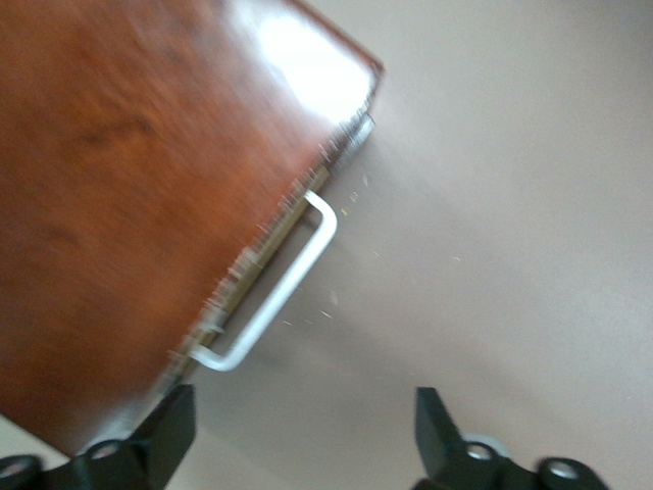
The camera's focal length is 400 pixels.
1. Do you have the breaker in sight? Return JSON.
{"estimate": false}
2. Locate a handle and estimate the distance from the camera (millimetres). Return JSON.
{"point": [277, 295], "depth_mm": 346}
